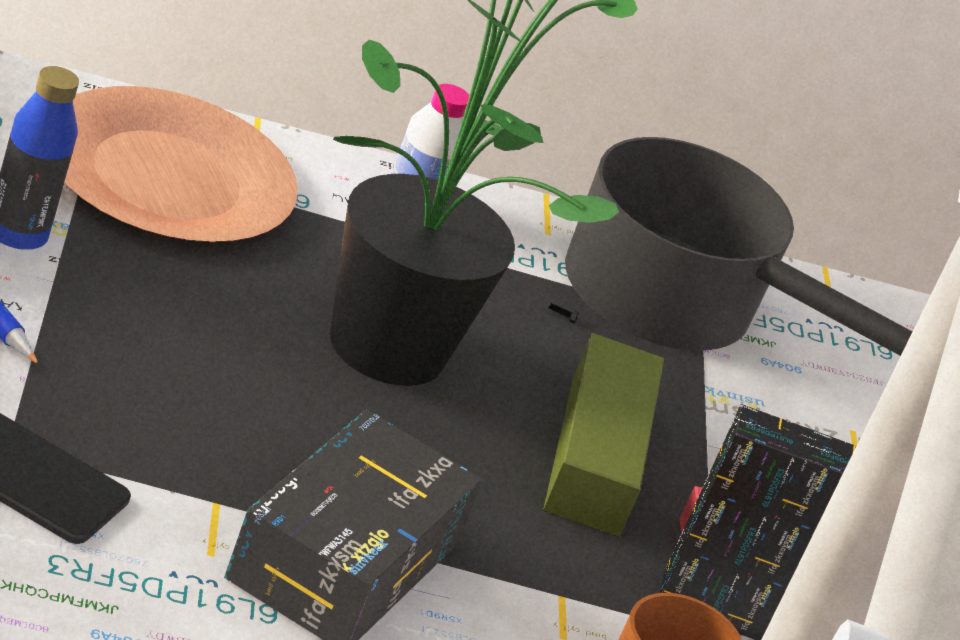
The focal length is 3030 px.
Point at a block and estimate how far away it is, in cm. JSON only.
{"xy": [605, 435], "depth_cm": 225.9}
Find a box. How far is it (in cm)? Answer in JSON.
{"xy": [352, 529], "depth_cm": 205.5}
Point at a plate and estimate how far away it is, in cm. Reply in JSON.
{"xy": [177, 165], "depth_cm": 245.5}
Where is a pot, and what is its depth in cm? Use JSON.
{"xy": [704, 220], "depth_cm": 258.6}
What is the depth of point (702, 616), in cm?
208.5
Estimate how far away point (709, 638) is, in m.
2.088
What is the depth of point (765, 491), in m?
2.128
